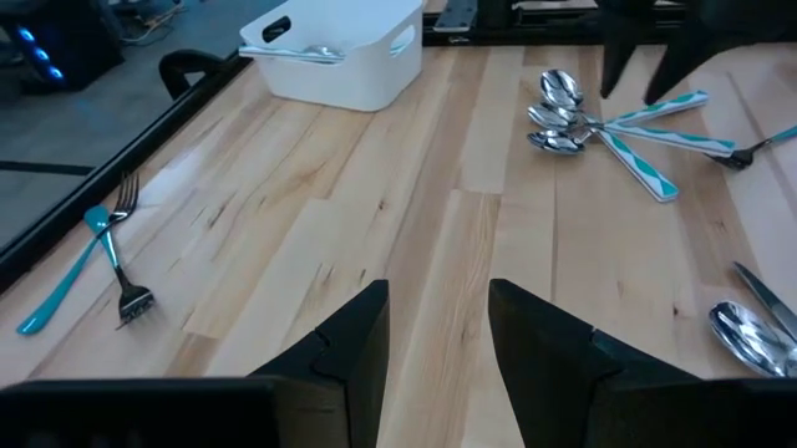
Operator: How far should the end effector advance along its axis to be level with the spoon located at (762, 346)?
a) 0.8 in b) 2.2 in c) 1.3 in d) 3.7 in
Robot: d)
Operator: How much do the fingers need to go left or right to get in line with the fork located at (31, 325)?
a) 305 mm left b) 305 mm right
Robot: a)
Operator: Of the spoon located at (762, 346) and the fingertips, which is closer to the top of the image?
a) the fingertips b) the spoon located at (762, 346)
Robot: a)
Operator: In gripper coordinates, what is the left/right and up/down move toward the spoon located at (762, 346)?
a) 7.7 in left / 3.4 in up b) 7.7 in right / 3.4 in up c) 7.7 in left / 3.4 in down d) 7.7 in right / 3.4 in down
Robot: d)
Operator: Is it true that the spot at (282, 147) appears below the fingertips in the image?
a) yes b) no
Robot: b)
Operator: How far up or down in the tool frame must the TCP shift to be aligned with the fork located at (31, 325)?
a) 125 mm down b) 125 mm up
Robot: a)
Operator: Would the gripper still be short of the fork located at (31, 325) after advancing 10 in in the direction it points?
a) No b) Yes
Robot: a)
